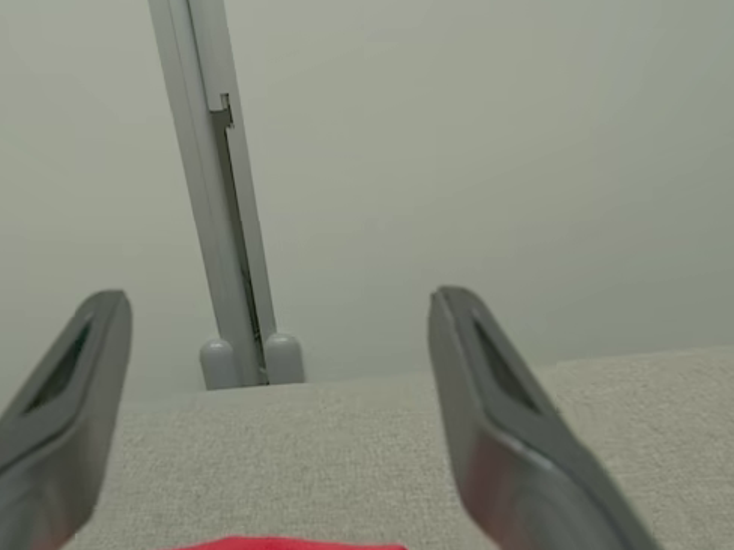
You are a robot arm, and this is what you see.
<question>What's the camera depth reading for the spot at x=575, y=12? Report lengths in centimeters. Leave out the unit.</question>
<answer>68.7</answer>
<question>What's the camera depth reading for the spot at x=220, y=45? Report lengths in centimeters. Leave out the unit.</question>
<answer>68.4</answer>
<question>What's the camera depth reading for the spot at x=0, y=205? Report lengths in centimeters. Leave out the unit.</question>
<answer>72.8</answer>
<question>What's the camera depth reading for the spot at x=582, y=412? Report lengths in centimeters. Leave out the unit.</question>
<answer>42.1</answer>
<question>What's the camera depth reading for the spot at x=321, y=468? Report lengths in centimeters. Leave out the unit.</question>
<answer>37.9</answer>
